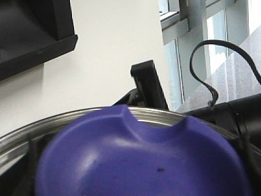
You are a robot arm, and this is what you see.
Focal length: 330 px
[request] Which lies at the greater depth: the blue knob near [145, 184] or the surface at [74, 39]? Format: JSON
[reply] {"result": "surface at [74, 39]"}
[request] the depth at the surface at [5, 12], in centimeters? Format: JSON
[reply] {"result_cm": 43.2}
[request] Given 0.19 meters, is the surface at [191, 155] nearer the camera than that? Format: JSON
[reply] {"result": true}
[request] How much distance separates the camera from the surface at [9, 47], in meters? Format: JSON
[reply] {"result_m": 0.414}
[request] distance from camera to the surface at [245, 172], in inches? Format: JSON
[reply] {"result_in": 3.6}
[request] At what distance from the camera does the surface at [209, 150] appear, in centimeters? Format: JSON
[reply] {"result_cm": 9.6}
